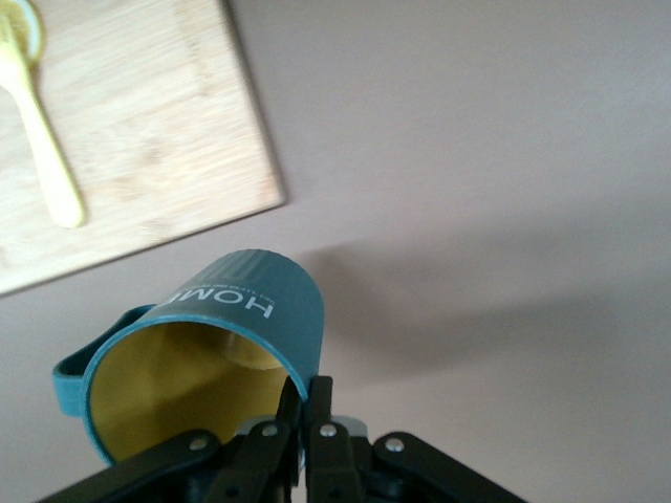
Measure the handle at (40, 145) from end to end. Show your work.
True size ≈ 10.4 cm
Endpoints: (19, 93), (74, 227)
Size in the image = √((74 - 19)² + (227 - 93)²) = 145 px
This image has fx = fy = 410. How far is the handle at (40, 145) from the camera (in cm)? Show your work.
Distance = focal length × true size / size in the image = 410 × 10.4 / 145 = 29.4 cm
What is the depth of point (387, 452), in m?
0.107
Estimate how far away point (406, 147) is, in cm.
29.0
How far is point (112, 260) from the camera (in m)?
0.330
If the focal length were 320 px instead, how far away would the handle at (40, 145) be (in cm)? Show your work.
Distance = focal length × true size / size in the image = 320 × 10.4 / 145 = 23.0 cm
